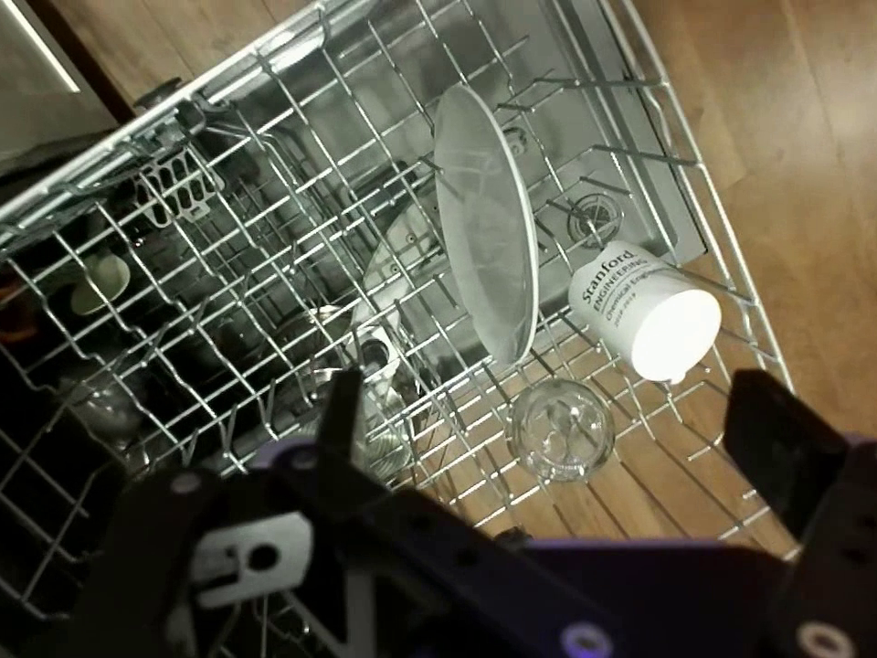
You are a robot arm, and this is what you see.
### Would a 110 mm slot accommodate the white cup at pixel [650, 313] widthwise?
yes

### Estimate the distance from the camera to the white cup at pixel [650, 313]. Measure in millimetres.
497 mm

### From the camera's point of view, is the plate at pixel [483, 202] or the dishwasher rack farther away?
the dishwasher rack

### Can you estimate how long the white cup at pixel [650, 313] is in millimetres?
114 mm

